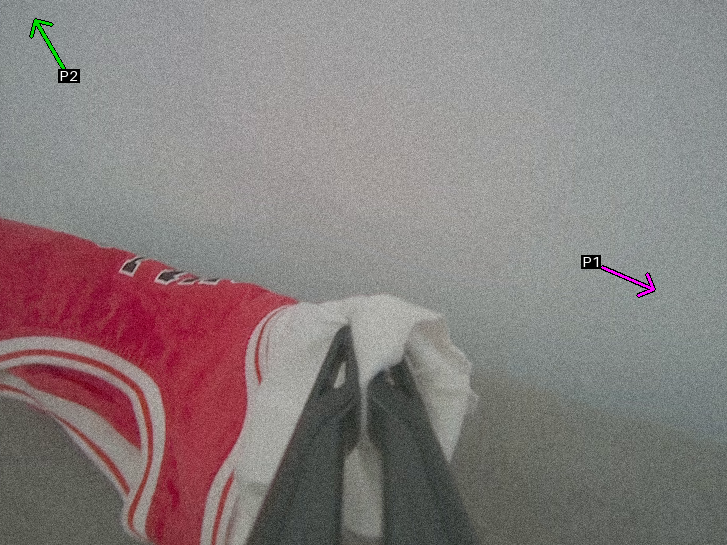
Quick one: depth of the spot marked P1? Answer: About 343 millimetres from the camera.
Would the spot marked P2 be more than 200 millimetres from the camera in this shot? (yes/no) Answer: Yes.
